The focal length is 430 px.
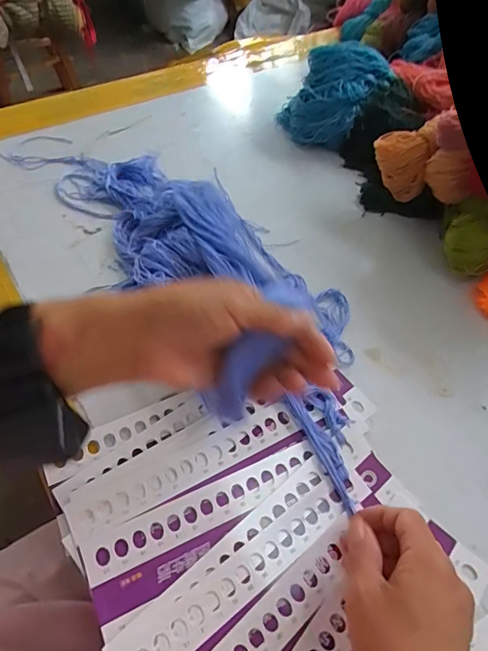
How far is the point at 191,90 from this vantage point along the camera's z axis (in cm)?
71.4

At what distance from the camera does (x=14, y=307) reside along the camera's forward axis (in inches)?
10.77

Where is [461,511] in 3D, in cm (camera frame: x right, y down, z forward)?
(18.0, 15.4, 35.9)

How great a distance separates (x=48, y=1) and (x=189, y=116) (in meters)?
1.140

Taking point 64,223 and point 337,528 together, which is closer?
point 337,528

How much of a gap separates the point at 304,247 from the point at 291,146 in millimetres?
210

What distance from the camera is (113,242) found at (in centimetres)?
50.7

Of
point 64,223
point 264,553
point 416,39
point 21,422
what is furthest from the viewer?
point 416,39

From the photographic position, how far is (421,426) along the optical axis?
400mm

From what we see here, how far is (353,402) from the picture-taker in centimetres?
40.4

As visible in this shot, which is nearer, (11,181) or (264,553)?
(264,553)

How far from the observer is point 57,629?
1.176 ft

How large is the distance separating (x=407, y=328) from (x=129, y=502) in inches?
12.58

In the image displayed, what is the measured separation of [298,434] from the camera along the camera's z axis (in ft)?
1.244

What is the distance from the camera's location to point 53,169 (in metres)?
0.574

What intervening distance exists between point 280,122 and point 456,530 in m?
0.590

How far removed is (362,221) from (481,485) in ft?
1.069

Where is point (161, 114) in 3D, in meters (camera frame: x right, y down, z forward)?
(-0.124, -0.318, 0.653)

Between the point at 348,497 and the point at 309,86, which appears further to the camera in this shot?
the point at 309,86

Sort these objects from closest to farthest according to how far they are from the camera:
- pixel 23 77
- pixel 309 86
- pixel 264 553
1. pixel 264 553
2. pixel 309 86
3. pixel 23 77

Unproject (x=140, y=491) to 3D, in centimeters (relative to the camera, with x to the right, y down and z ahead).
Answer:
(-8.1, 12.9, 33.8)

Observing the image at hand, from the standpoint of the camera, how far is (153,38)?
209.2cm

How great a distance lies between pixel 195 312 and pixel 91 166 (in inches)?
15.92
